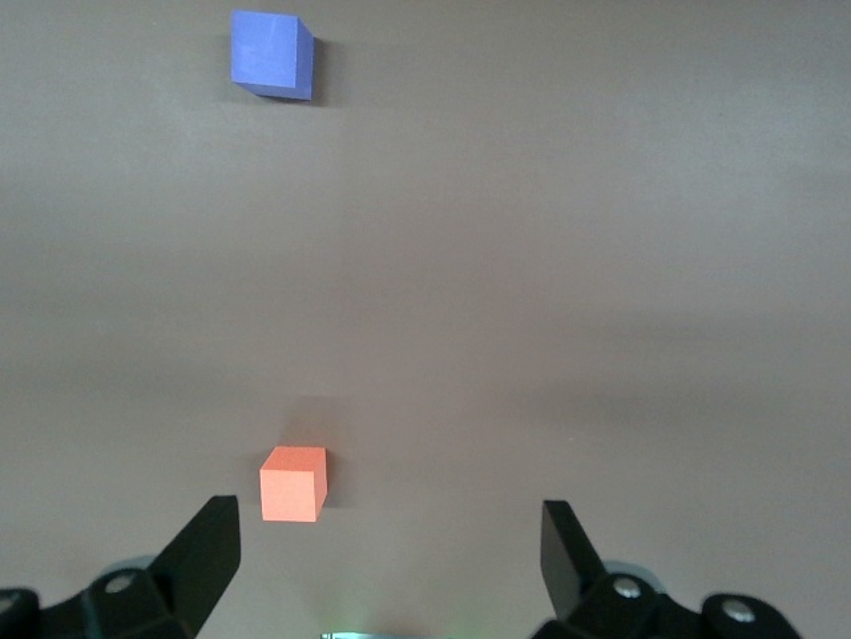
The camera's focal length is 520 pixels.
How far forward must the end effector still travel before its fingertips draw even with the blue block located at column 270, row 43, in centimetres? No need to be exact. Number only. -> 33
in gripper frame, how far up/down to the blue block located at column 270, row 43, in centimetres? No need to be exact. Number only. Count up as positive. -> 27
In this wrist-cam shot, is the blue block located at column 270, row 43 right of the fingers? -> Nope
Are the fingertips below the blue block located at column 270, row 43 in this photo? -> Yep
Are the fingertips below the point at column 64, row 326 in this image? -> Yep
